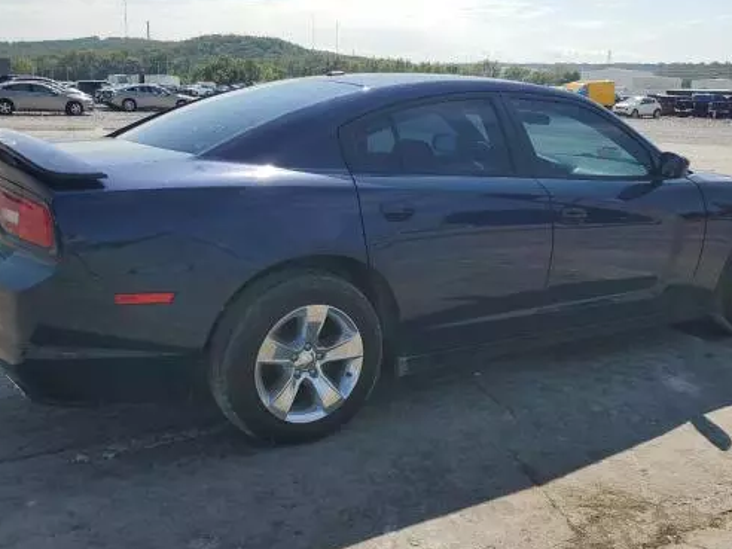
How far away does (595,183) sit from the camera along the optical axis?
396cm

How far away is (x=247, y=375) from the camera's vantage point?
3021 mm

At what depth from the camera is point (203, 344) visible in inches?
117

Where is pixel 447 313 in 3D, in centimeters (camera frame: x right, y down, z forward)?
(37, 18, 351)

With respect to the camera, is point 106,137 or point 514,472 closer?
point 514,472

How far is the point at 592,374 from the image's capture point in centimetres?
412

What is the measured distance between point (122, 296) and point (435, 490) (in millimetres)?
1366

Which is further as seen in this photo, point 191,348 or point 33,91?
point 33,91

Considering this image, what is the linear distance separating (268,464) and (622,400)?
181 cm

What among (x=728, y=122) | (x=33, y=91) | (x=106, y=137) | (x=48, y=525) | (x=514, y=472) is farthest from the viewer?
(x=728, y=122)

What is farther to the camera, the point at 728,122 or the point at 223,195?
the point at 728,122

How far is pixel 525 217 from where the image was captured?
363 centimetres

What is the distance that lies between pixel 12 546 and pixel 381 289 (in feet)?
5.46

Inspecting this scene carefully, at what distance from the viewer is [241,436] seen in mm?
3307

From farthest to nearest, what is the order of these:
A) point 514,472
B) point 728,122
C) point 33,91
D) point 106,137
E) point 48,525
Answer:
point 728,122 → point 33,91 → point 106,137 → point 514,472 → point 48,525

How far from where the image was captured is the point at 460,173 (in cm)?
354

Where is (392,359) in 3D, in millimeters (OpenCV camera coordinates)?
(117, 379, 3449)

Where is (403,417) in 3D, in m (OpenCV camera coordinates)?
(0.18, 0.66, 3.57)

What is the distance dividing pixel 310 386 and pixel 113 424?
91 cm

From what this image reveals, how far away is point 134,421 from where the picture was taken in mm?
3435

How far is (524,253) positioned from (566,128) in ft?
2.72

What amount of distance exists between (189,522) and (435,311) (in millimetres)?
1395

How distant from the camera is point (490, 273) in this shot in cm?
356
